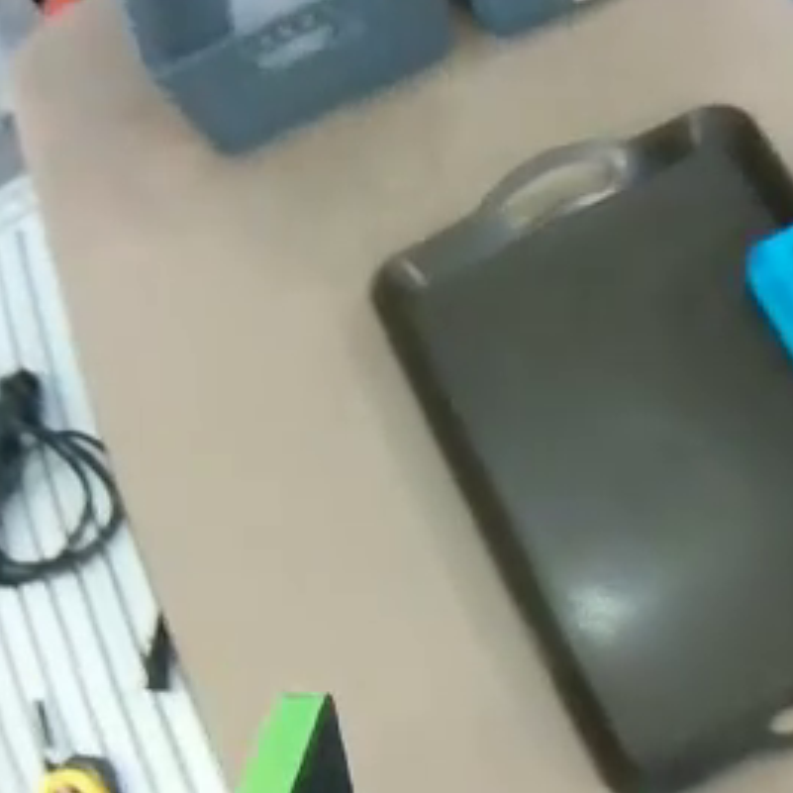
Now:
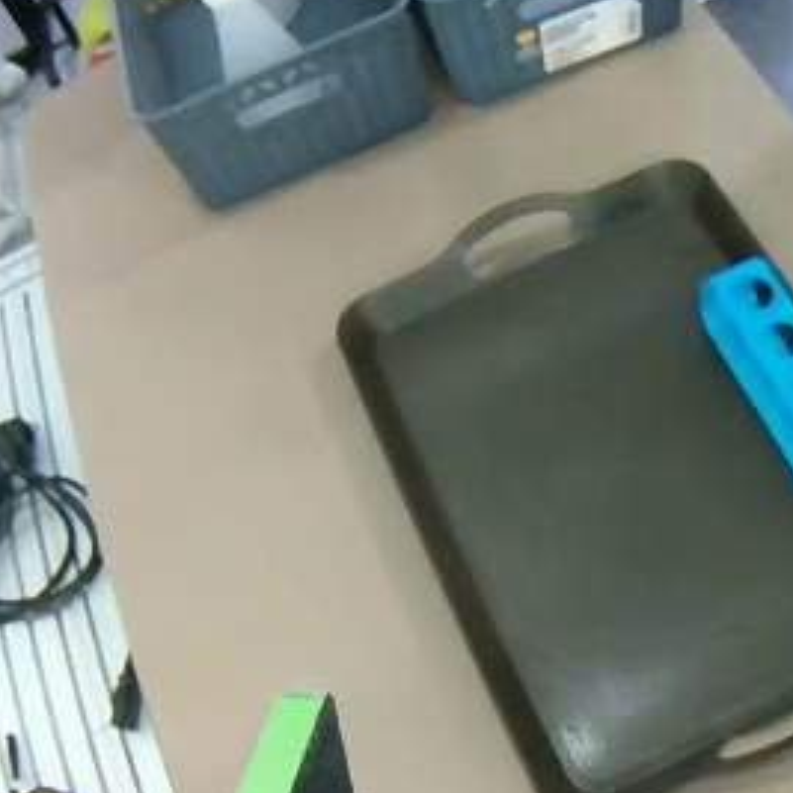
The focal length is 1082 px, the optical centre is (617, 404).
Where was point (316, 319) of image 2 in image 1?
[344, 271]
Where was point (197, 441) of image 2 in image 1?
[225, 407]
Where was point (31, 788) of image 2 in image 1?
[65, 756]
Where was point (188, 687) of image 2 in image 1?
[235, 669]
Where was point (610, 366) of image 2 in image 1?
[656, 328]
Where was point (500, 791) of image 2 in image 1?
[561, 768]
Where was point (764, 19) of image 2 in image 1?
out of view
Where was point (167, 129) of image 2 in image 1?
[181, 80]
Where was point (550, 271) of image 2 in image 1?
[589, 224]
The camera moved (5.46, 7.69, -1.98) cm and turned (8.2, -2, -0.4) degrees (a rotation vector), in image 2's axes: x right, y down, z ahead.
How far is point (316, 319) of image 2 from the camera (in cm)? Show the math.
Same point in image 1: (344, 271)
Lens distortion: too large to triangulate
Depth ≈ 76.6 cm
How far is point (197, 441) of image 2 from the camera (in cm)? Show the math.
Same point in image 1: (225, 407)
Lens distortion: too large to triangulate
Depth ≈ 72.8 cm
